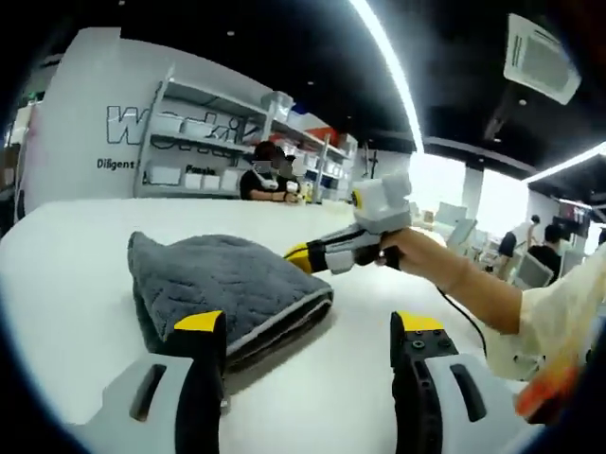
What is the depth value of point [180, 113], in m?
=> around 1.896 m
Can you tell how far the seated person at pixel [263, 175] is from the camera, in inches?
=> around 66.2 in
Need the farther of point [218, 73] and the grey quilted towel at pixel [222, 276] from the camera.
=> point [218, 73]
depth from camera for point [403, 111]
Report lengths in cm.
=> around 322.2 cm
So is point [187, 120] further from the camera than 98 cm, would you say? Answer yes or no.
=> yes
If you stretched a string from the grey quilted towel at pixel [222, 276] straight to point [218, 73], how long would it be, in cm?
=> around 321.2 cm
